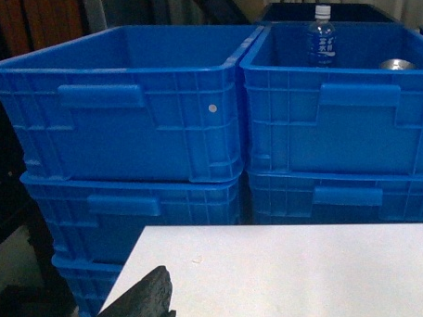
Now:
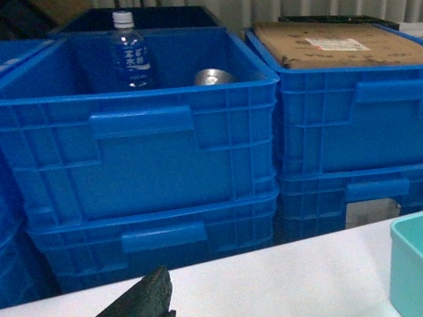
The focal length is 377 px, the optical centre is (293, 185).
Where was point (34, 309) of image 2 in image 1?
[249, 231]
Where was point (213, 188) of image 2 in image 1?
[397, 162]
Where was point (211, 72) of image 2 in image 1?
[396, 62]
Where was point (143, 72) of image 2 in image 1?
[329, 58]
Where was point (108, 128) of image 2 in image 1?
[333, 96]
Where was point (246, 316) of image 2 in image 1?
[422, 272]
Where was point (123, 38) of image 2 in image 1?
[319, 28]
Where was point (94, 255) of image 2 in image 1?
[287, 201]
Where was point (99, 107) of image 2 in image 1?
[328, 79]
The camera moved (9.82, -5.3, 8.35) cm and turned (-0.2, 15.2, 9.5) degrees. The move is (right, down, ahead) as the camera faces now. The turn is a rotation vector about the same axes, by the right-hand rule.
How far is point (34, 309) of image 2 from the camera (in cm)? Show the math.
In image 1: (249, 231)
Lens distortion: small
Corrected for the turn = (249, 231) rotated by (0.2, -15.2, -9.5) degrees = (151, 248)
Shift in x = 151 - 34 = 117 px
Pixels from centre = 151 - 293 = -142 px
Depth = (focal length * move right - pixels from centre * move ahead) / shift = (377 * 9.82 - (-142) * 8.35) / 117 = (3702.14 - (-1185.7)) / 117 = 4887.84 / 117 = 41.8 cm
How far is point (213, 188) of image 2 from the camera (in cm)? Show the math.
In image 1: (397, 162)
Lens distortion: small
Corrected for the turn = (397, 162) rotated by (0.2, -15.2, -9.5) degrees = (290, 153)
Shift in x = 290 - 213 = 77 px
Pixels from centre = 290 - 293 = -3 px
Depth = (focal length * move right - pixels from centre * move ahead) / shift = (377 * 9.82 - (-3) * 8.35) / 77 = (3702.14 - (-25.05)) / 77 = 3727.19 / 77 = 48.4 cm
